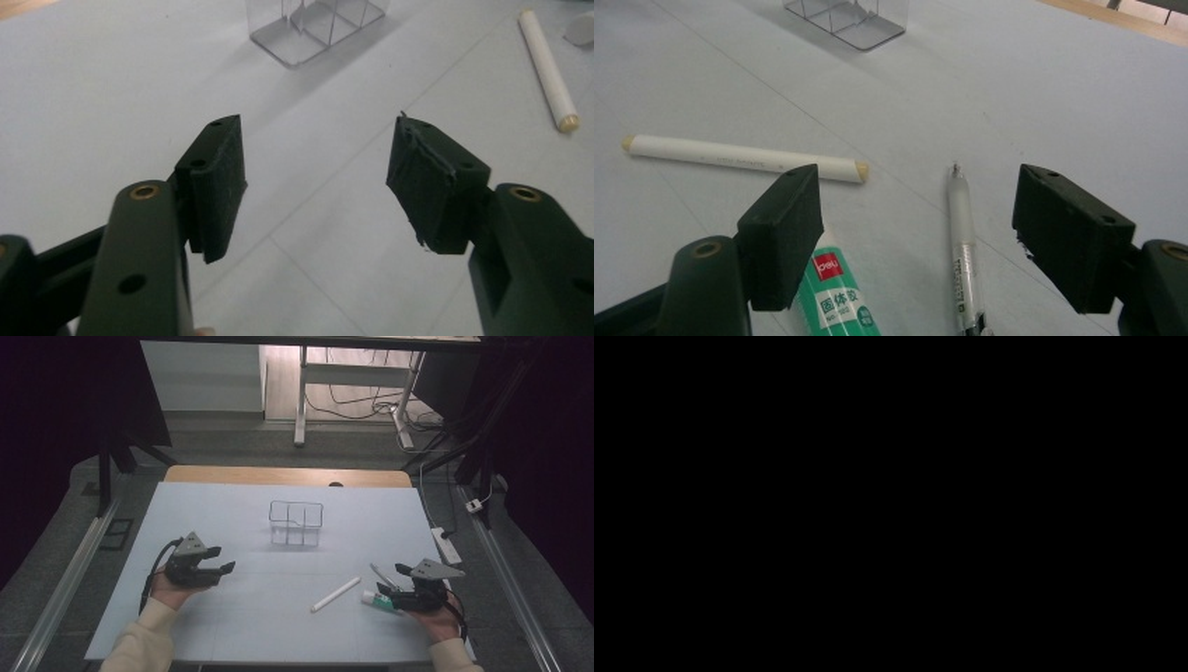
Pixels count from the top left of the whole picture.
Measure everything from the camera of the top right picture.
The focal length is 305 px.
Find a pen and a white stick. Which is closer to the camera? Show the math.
Pen: at (963, 245), depth: about 14.4 cm
White stick: at (744, 160), depth: about 17.3 cm
Comparison: 14.4 < 17.3
Closer: pen
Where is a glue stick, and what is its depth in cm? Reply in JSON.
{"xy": [835, 297], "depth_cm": 11.2}
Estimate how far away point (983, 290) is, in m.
0.14
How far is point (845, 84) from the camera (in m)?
0.23
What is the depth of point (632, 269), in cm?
14.1
